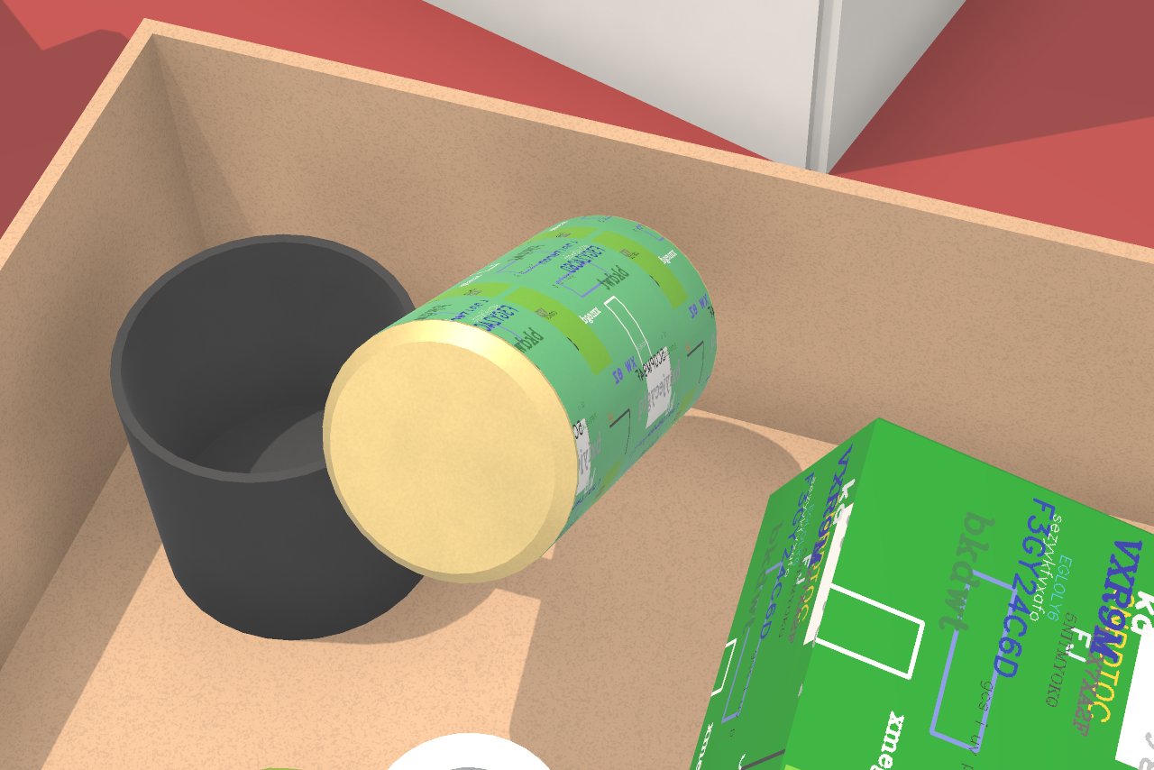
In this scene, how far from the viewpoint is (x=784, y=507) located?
54.6 centimetres

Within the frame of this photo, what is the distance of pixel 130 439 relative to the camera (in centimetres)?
59.8

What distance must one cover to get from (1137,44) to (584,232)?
29.7cm

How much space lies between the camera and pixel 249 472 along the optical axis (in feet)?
2.223

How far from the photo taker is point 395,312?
0.626 meters

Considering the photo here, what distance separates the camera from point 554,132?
61.0 cm

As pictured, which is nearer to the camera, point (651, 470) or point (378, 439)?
point (378, 439)

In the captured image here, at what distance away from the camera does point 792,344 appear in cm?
65.0

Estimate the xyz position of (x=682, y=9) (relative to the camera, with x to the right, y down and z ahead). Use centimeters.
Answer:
(3.6, -12.7, 73.0)

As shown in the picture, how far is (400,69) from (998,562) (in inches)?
14.49

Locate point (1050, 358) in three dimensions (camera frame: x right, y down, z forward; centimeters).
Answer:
(13.5, -0.8, 61.5)

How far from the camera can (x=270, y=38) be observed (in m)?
0.803

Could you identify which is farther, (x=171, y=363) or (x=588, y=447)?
(x=171, y=363)

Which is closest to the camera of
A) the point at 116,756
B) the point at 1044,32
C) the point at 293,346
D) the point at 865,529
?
the point at 865,529

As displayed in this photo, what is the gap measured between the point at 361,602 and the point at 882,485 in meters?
0.199

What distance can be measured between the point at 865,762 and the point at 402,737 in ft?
0.621

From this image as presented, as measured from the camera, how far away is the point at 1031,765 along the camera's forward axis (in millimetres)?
486
